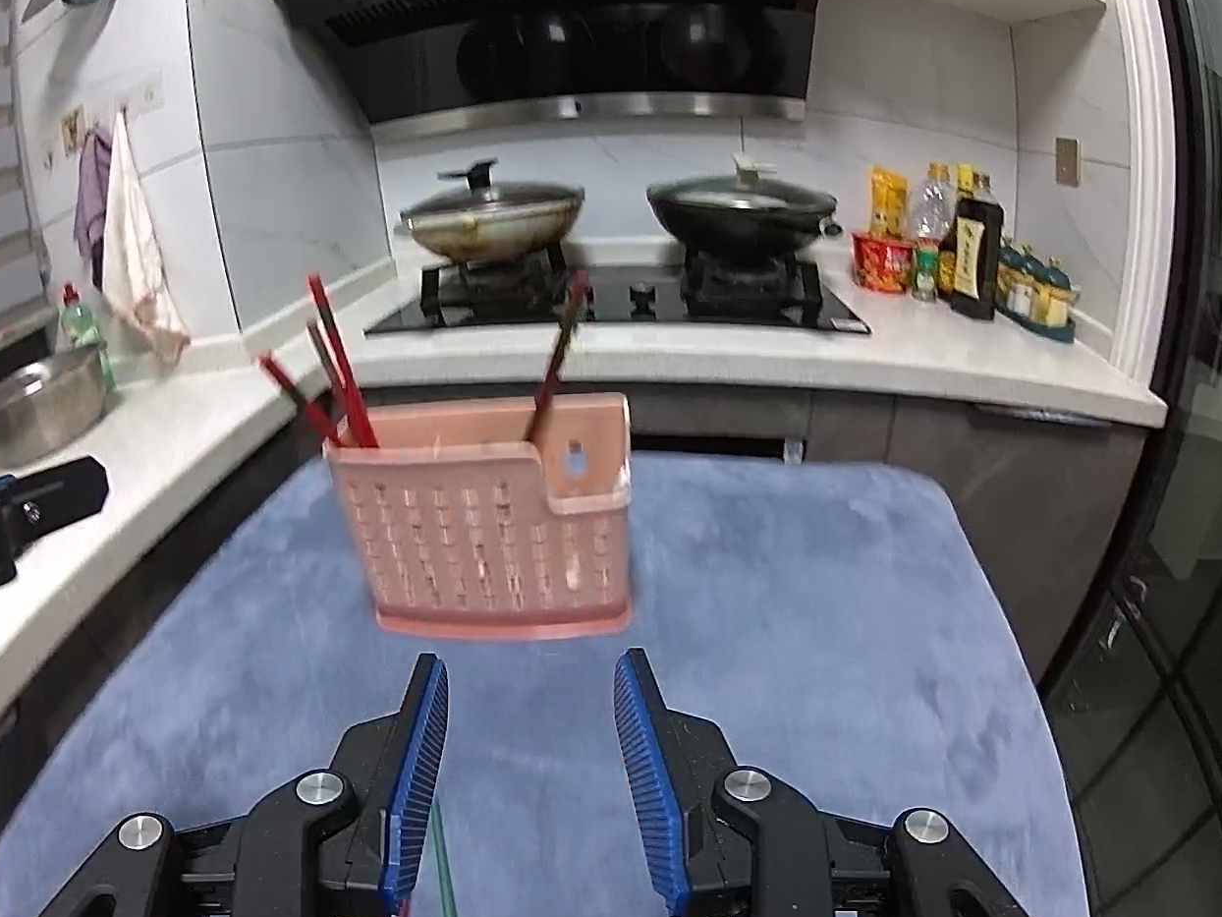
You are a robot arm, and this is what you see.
(1) After spinning the image a full circle, would the red chopstick seen at x=309, y=409 lie right or left of centre?
Solution: left
(2) Which direction, right or left, would you tug the red chopstick seen at x=309, y=409 to get it farther from the middle of the image?
Solution: left
